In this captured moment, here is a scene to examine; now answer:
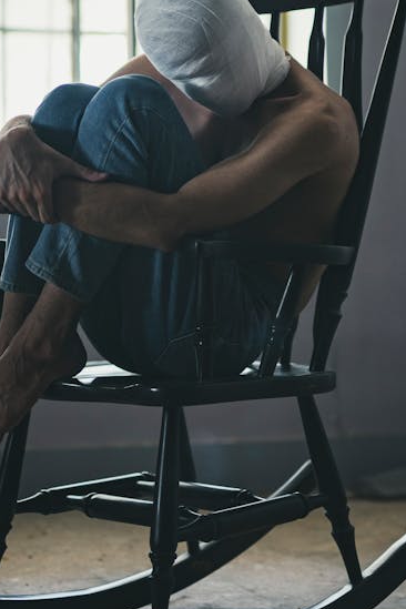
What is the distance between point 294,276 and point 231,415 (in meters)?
1.62

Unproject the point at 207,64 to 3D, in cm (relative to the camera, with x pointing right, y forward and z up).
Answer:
(1, 213, 38)

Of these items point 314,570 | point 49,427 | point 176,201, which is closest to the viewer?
point 176,201

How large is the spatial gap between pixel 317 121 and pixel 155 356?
447mm

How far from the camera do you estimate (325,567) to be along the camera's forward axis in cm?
284

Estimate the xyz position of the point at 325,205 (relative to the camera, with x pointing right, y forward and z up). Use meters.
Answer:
(0.20, 2.20, 0.16)

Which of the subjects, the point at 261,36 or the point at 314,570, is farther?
the point at 314,570

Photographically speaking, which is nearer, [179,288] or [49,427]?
[179,288]

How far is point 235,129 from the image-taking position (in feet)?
7.73

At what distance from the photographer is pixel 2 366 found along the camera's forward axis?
6.83ft

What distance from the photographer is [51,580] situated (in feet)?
8.95

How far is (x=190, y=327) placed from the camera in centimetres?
206

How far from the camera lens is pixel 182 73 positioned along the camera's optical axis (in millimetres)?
2155

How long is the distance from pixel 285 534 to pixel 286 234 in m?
1.19

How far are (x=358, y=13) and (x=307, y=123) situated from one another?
0.35m

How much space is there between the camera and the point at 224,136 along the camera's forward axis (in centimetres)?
238

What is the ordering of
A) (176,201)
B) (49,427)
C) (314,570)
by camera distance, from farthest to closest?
1. (49,427)
2. (314,570)
3. (176,201)

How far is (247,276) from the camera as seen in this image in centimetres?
222

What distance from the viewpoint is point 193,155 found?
207cm

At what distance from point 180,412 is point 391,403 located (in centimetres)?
186

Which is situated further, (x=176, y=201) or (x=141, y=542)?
(x=141, y=542)

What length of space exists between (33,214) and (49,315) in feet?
0.51

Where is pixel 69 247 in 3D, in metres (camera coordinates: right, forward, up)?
(-0.20, 2.03, 0.08)
